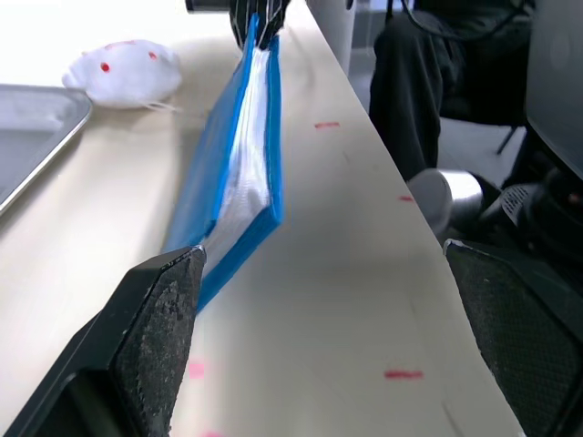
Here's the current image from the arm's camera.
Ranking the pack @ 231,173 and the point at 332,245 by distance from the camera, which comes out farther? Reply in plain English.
Comparing how far the pack @ 231,173 and the point at 332,245 are from the camera, the farther is the point at 332,245.

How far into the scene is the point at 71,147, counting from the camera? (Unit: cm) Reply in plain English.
The point at 71,147 sits 26.6 cm from the camera.

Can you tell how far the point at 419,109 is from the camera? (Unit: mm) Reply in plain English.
The z-distance from the camera to the point at 419,109 is 850 mm.

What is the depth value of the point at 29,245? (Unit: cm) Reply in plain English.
The distance from the camera to the point at 29,245 is 19.8 cm.

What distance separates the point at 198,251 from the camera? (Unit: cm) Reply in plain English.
In camera coordinates, the point at 198,251 has a depth of 9.7 cm.

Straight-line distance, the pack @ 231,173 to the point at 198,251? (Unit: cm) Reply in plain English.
The actual distance between the pack @ 231,173 and the point at 198,251 is close to 4.4 cm.

